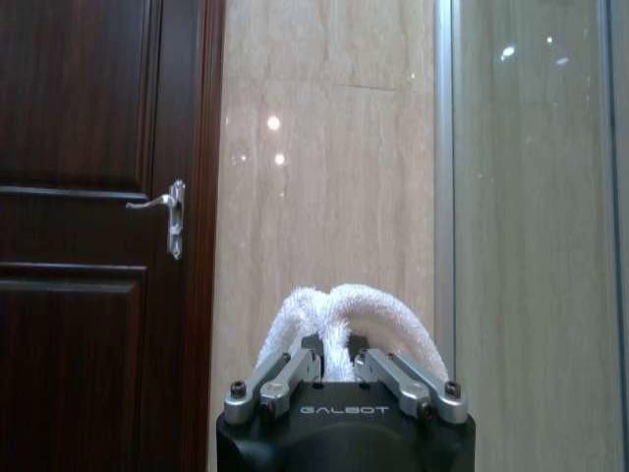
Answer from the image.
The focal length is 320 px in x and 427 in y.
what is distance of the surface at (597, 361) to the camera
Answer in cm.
approx. 40.8 cm
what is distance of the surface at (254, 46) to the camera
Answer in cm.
approx. 75.3 cm
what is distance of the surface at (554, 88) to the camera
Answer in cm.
approx. 50.6 cm
